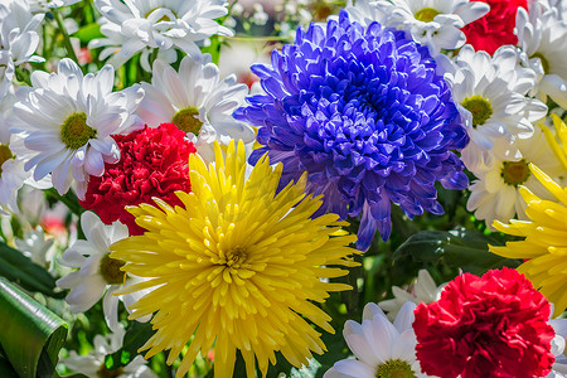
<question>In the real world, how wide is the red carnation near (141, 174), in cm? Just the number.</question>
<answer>5.5</answer>
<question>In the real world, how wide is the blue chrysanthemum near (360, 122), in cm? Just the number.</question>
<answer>10.8</answer>
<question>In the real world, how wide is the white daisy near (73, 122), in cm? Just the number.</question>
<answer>6.4</answer>
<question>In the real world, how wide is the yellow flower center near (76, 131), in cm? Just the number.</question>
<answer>1.8</answer>
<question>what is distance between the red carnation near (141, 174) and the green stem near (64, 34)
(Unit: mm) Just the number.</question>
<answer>132</answer>
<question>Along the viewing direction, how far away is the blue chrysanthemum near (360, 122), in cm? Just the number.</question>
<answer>48.4</answer>
